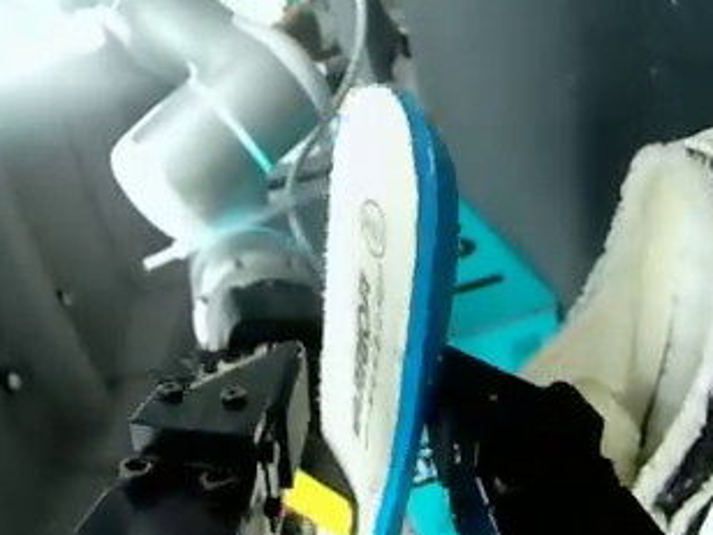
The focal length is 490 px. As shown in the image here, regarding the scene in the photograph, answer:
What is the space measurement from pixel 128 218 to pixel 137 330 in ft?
3.422

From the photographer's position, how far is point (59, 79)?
10.551ft

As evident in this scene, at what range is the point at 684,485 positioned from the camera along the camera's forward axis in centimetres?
11.8

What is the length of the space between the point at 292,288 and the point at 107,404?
3.815 metres

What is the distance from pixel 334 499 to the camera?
0.146 m

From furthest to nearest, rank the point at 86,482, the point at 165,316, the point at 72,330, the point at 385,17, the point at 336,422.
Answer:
the point at 165,316, the point at 72,330, the point at 86,482, the point at 385,17, the point at 336,422

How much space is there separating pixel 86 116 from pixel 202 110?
413.0cm

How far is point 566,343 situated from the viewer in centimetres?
17.6

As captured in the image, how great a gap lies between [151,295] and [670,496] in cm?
465.8

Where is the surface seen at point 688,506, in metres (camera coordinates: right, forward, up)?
(0.112, 0.127, -0.090)

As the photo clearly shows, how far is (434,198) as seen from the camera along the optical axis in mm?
85

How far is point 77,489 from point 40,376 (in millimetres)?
822

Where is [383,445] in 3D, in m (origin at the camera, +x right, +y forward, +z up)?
(0.006, 0.111, -0.042)

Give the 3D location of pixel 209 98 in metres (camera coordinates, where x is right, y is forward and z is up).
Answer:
(-0.108, 0.331, 0.120)

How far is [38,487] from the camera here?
250.5cm

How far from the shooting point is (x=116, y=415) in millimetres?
3334

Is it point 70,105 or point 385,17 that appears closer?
point 385,17

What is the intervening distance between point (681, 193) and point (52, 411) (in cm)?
367.7

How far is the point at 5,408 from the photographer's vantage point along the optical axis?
2.409 metres

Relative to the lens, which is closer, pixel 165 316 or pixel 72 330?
pixel 72 330

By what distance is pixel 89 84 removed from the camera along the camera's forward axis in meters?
3.657

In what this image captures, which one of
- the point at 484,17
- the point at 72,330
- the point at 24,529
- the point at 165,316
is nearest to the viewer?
the point at 484,17

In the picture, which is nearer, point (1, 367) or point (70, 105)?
point (1, 367)
